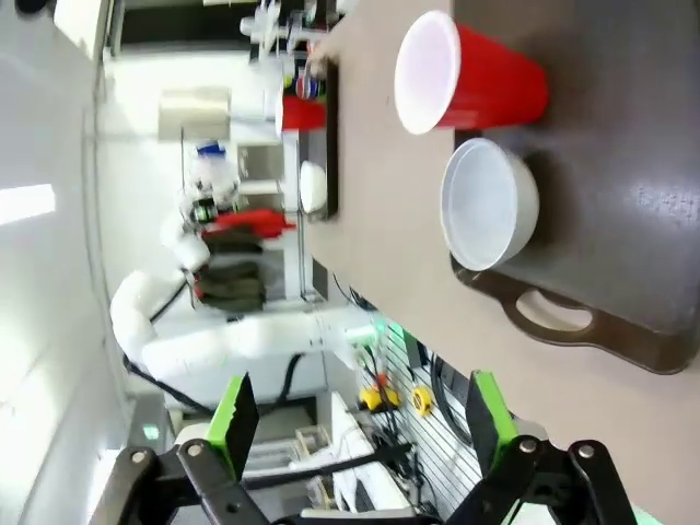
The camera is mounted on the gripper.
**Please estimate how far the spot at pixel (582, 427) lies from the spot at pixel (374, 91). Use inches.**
about 23.0 inches

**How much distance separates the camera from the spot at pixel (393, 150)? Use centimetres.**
about 59.2 centimetres

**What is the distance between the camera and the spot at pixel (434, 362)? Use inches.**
about 30.2 inches

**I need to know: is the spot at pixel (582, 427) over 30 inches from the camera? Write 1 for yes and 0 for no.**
0

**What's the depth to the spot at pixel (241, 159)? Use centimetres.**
about 381.5 centimetres

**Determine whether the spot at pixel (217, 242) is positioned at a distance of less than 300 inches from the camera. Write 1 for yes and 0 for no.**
1

